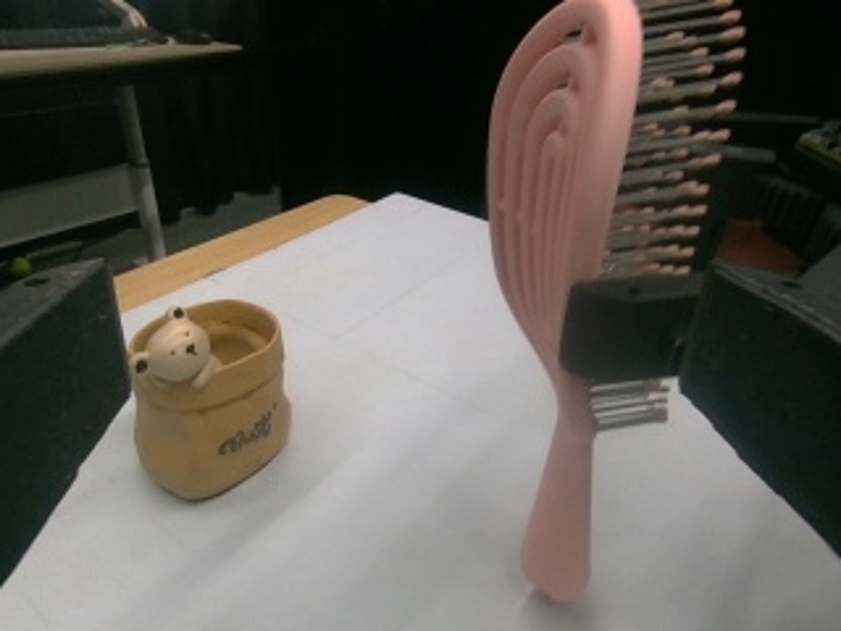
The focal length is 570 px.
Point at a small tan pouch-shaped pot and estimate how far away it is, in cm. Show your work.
Pixel: (211, 427)
Edge pixels: (136, 408), (282, 390)
Size in the image = √((282 - 136)² + (408 - 390)²) = 147 px
True size ≈ 7.2 cm
Distance = focal length · true size / size in the image = 570 · 7.2 / 147 = 27.9 cm
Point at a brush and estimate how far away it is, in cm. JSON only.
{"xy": [618, 80], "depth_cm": 11.2}
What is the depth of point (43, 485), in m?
0.062
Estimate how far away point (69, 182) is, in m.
1.649
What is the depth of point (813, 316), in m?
0.067
